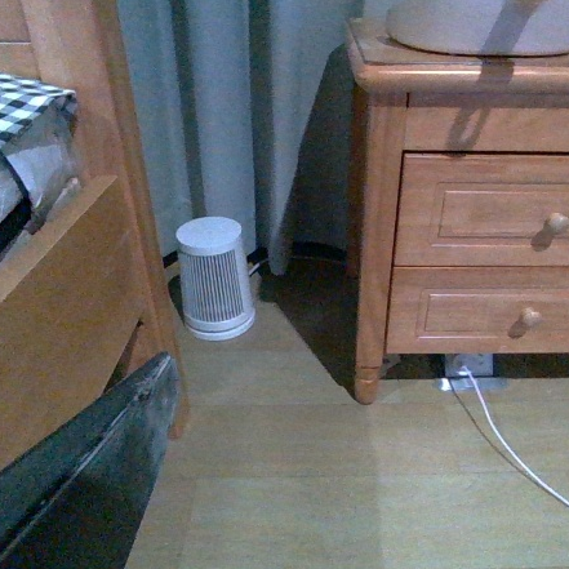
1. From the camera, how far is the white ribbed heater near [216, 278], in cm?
86.5 cm from the camera.
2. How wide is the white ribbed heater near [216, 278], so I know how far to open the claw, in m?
Looks like 0.119 m.
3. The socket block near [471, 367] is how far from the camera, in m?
Depth: 0.859 m.
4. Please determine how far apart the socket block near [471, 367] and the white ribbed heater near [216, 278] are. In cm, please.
The distance is about 45.3 cm.
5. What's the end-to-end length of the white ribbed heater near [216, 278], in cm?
Looks like 22.0 cm.
